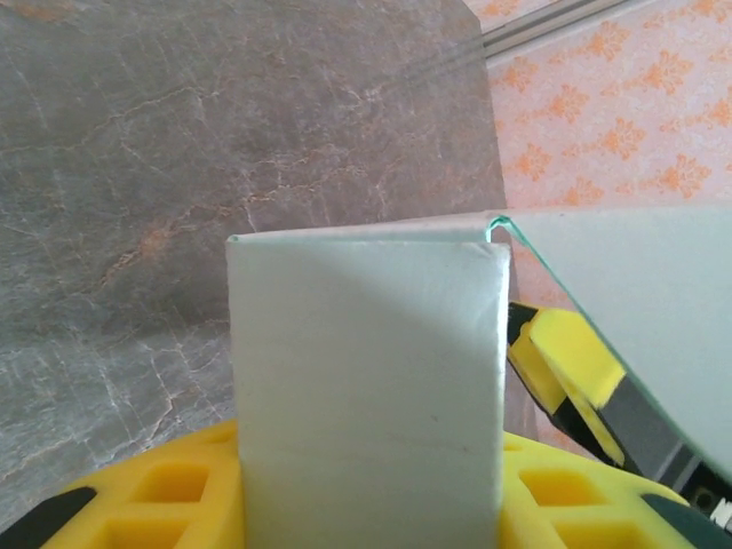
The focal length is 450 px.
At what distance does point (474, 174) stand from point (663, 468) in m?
0.450

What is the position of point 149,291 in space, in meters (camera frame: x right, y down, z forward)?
(-0.095, 0.007, 0.202)

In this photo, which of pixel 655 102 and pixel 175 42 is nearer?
pixel 175 42

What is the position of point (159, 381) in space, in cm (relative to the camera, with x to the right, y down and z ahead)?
(-9.0, 4.8, 20.1)

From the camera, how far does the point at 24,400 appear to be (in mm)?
159

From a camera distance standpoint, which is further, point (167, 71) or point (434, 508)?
point (167, 71)

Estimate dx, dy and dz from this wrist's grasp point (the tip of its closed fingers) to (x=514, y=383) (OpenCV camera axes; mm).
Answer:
(203, 109, 502)

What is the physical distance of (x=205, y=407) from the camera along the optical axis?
21.8 cm

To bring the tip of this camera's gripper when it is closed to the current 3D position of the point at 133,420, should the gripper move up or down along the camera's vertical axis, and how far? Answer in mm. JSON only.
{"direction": "down", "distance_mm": 27}

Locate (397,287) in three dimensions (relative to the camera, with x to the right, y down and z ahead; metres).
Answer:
(0.005, 0.002, 0.062)

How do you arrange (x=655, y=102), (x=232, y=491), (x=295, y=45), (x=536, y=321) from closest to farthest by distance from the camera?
(x=232, y=491), (x=536, y=321), (x=295, y=45), (x=655, y=102)

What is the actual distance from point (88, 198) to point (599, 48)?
0.706 m

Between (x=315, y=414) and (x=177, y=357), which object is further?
(x=177, y=357)

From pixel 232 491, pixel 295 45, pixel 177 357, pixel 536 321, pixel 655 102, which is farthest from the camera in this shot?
pixel 655 102

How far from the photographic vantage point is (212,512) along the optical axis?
0.190ft

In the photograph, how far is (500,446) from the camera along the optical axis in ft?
0.205

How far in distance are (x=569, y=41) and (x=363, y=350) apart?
0.763 meters

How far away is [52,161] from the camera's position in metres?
0.176

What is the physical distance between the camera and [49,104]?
17.8 cm

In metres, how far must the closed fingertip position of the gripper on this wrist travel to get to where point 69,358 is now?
0.139

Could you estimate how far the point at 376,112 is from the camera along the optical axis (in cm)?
38.8

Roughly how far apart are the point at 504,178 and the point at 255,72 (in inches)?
21.20

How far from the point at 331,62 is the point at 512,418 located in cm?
47.1

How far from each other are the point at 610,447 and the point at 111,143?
24.2 centimetres

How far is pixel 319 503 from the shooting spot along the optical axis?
0.067m

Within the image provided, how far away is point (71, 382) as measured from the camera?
0.172 meters

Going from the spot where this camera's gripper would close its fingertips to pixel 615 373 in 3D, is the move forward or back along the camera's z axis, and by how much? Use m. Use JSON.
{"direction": "forward", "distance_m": 0.069}
